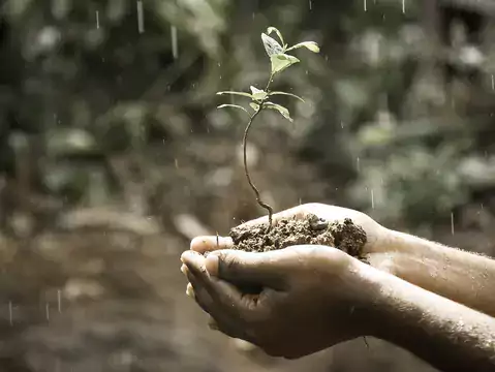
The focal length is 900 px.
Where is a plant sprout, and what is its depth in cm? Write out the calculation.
Position in the image: (267, 93)
Edge pixels: (269, 229), (279, 31)
Apparent size = √((279 − 269)² + (229 − 31)²) = 198 px
Actual size ≈ 17.5 cm
Depth = focal length × actual size ÷ apparent size = 900 × 17.5 ÷ 198 = 79.5 cm
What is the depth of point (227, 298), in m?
0.74
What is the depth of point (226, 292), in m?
0.73
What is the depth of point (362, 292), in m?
0.70
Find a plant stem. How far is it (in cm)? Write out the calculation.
Position in the image: (245, 158)
Edge pixels: (268, 228), (270, 75)
Apparent size = √((270 − 268)² + (228 − 75)²) = 153 px
Actual size ≈ 13.9 cm
Depth = focal length × actual size ÷ apparent size = 900 × 13.9 ÷ 153 = 81.8 cm
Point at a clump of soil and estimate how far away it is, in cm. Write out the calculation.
Position in the image: (301, 235)
Edge pixels: (230, 236), (365, 235)
Apparent size = √((365 − 230)² + (236 − 235)²) = 135 px
Actual size ≈ 11.7 cm
Depth = focal length × actual size ÷ apparent size = 900 × 11.7 ÷ 135 = 78.0 cm
